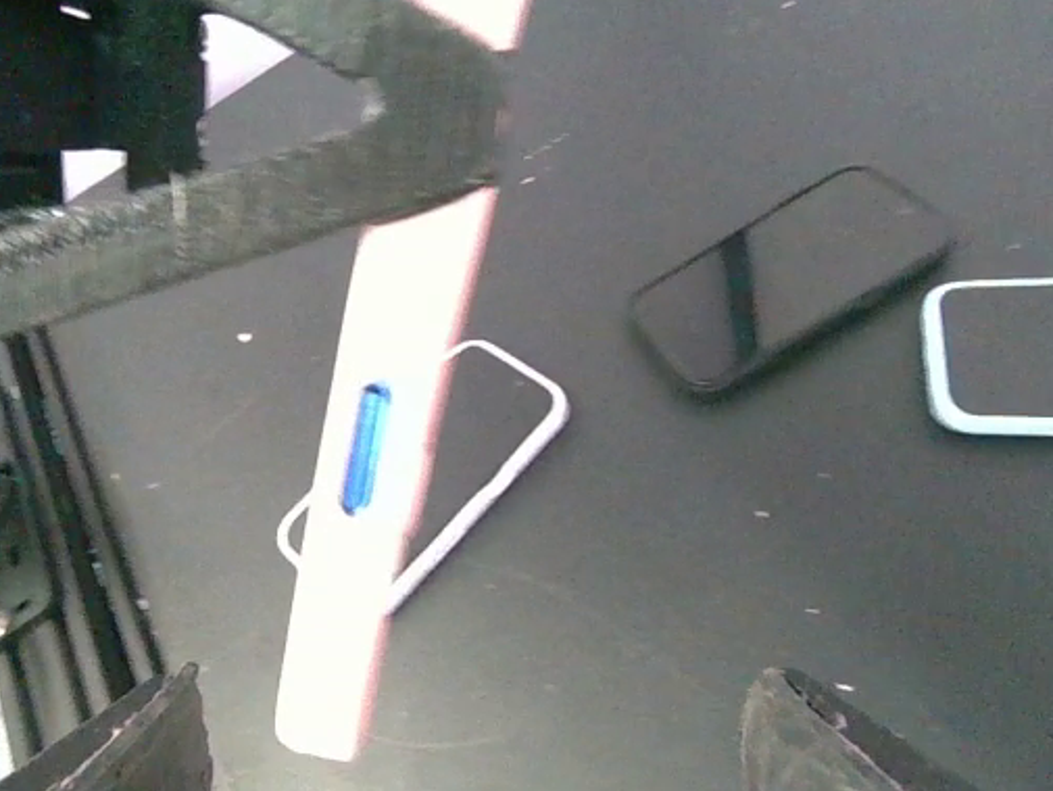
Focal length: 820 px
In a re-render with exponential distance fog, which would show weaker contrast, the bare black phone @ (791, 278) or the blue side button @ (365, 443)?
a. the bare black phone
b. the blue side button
a.
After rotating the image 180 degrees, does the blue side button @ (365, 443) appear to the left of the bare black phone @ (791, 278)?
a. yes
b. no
b.
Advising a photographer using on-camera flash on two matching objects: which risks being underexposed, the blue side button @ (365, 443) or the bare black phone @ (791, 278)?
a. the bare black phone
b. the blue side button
a.
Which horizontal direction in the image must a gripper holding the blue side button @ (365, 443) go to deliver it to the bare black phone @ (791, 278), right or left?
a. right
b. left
a.
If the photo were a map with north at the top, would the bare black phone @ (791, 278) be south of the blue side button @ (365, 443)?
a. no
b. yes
a.
